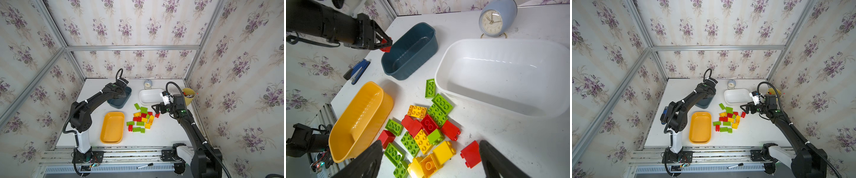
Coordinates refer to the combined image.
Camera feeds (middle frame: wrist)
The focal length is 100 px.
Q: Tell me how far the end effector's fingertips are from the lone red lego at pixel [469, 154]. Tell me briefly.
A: approx 6.0 in
